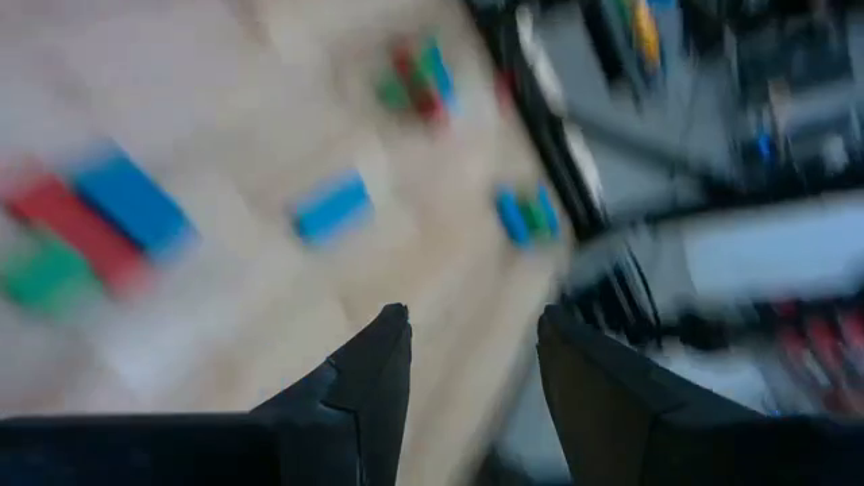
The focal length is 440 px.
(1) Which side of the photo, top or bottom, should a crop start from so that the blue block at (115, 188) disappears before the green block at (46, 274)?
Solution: top
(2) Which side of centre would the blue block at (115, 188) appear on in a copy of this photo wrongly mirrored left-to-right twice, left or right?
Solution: left
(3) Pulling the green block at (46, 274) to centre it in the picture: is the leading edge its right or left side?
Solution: right
